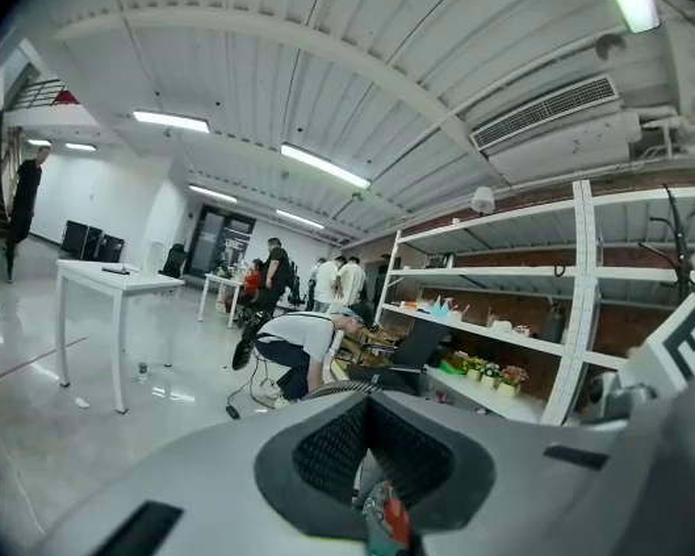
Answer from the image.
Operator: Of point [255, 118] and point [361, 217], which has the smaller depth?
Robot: point [255, 118]
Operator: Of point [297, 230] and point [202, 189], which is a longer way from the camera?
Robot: point [297, 230]
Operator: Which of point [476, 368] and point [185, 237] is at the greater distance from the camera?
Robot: point [185, 237]
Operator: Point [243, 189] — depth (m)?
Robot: 4.65
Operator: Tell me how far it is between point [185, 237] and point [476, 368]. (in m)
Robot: 6.86
